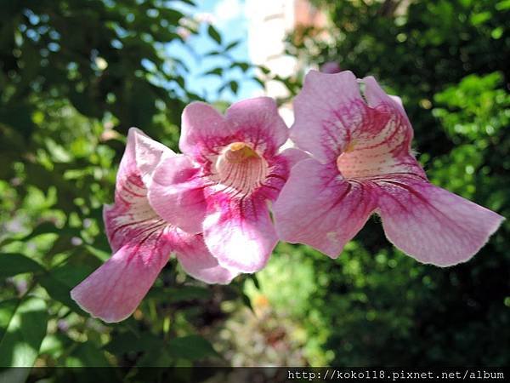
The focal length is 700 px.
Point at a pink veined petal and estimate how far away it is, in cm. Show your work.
Position in the image: (433, 220)
Edge pixels: (380, 200), (485, 241)
Span in the image = √((485 − 380)² + (241 − 200)²) = 113 px
Real span ≈ 3.4 cm
Distance from the camera = focal length × real span ÷ span in the image = 700 × 3.4 ÷ 113 = 21.1 cm
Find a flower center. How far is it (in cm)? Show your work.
Position in the image: (240, 168)
Edge pixels: (216, 160), (265, 175)
Span in the image = √((265 − 216)² + (175 − 160)²) = 51 px
Real span ≈ 1.7 cm
Distance from the camera = focal length × real span ÷ span in the image = 700 × 1.7 ÷ 51 = 23.3 cm
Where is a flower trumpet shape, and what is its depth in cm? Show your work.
Position in the image: (369, 178)
Edge pixels: (294, 110), (469, 258)
Span in the image = √((469 − 294)² + (258 − 110)²) = 229 px
Real span ≈ 7.0 cm
Distance from the camera = focal length × real span ÷ span in the image = 700 × 7.0 ÷ 229 = 21.4 cm
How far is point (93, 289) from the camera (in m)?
0.22
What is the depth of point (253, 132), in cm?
22.7
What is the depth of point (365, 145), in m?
0.23
